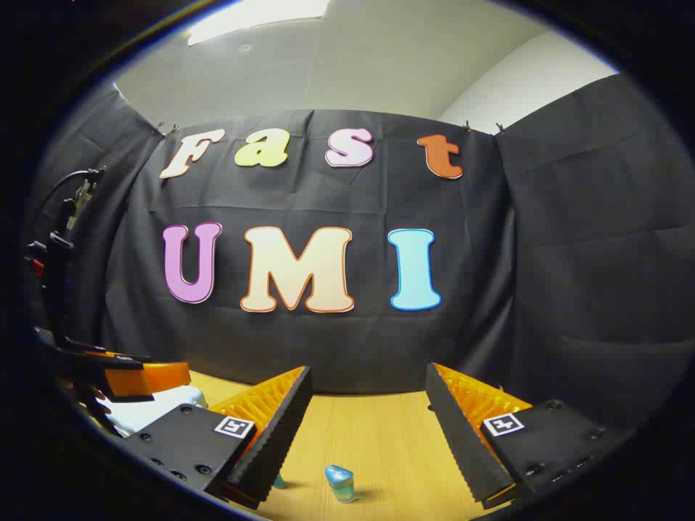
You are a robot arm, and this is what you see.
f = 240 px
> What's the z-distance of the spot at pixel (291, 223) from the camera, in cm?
82.0 centimetres
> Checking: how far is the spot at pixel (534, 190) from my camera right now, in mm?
743 millimetres
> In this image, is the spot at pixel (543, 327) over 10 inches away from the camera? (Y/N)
Y
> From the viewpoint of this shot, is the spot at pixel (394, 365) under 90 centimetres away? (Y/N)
Y
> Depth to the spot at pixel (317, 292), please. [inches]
29.4 inches
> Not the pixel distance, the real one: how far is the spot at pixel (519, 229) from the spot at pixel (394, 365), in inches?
32.2 inches
